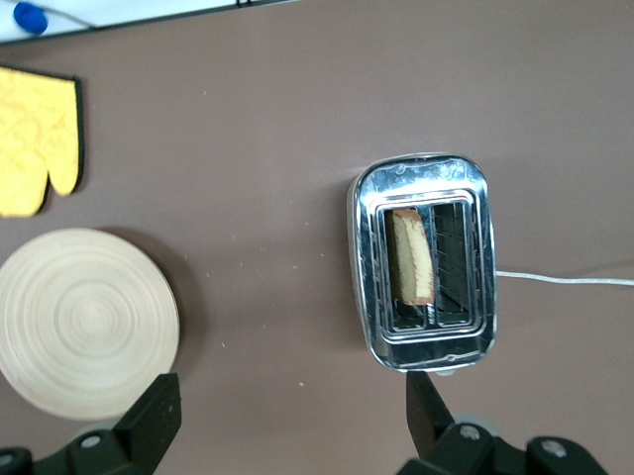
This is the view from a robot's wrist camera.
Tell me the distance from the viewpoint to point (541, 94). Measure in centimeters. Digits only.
57.2
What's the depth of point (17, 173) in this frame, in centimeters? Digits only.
59.7
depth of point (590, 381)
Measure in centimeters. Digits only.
61.4
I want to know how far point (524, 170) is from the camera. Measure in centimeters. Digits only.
58.4
